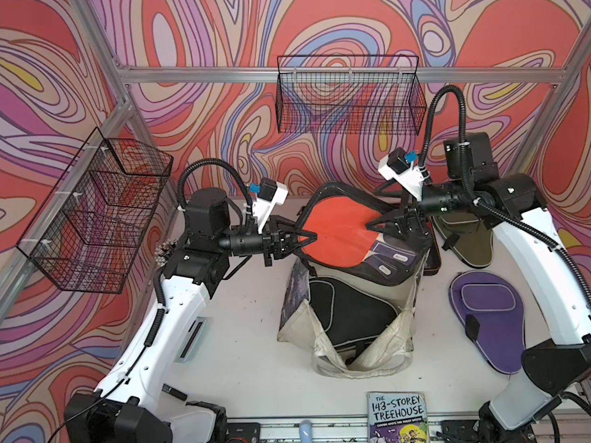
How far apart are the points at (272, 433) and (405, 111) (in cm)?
85.8
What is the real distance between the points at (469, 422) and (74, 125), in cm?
111.2
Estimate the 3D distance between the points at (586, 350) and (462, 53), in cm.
77.6
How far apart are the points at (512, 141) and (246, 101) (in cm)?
83.9
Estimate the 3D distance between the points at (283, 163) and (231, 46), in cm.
38.5
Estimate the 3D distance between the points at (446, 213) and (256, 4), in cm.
66.6
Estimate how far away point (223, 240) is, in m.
0.592
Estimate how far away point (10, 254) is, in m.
0.605
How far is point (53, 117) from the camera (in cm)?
71.1
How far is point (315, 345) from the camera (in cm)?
63.6
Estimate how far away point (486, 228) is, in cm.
51.2
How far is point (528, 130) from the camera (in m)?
1.051
